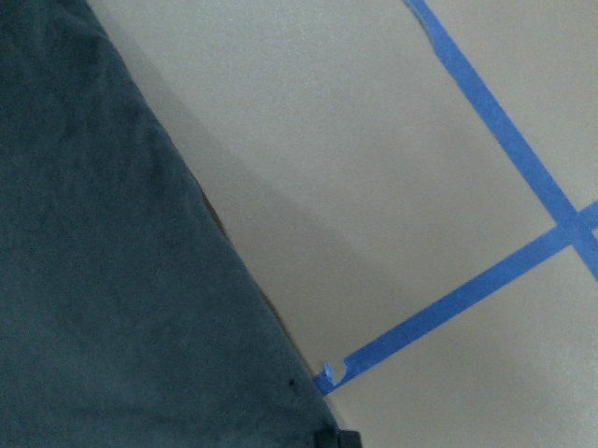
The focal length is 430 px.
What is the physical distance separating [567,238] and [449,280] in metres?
0.05

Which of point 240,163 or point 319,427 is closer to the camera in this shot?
point 319,427

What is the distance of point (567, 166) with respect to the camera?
19.2 cm

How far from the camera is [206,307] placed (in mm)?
204

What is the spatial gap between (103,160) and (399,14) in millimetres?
162

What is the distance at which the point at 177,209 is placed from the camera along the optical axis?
0.695 ft

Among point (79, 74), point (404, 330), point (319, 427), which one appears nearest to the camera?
point (319, 427)

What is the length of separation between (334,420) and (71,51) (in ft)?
0.73

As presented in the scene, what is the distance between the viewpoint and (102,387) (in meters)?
0.21

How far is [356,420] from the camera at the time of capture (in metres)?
0.20

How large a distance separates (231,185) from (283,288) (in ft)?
0.19

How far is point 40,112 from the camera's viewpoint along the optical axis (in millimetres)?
226

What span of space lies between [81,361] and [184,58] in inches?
6.30

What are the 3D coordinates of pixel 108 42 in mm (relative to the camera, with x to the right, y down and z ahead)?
(-99, -93, 223)

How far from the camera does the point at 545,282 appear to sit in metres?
0.19

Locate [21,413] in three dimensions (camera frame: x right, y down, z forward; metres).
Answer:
(-0.140, 0.095, 0.215)

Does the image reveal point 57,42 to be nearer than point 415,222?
No

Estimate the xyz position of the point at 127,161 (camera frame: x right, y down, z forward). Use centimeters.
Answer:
(-8.7, -3.1, 21.7)

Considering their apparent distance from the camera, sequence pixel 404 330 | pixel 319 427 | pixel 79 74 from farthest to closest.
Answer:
pixel 79 74 > pixel 404 330 > pixel 319 427

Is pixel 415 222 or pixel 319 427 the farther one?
pixel 415 222

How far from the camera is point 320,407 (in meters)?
0.18

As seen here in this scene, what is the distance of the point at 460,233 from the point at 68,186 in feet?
0.64

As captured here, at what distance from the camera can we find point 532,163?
7.65 inches
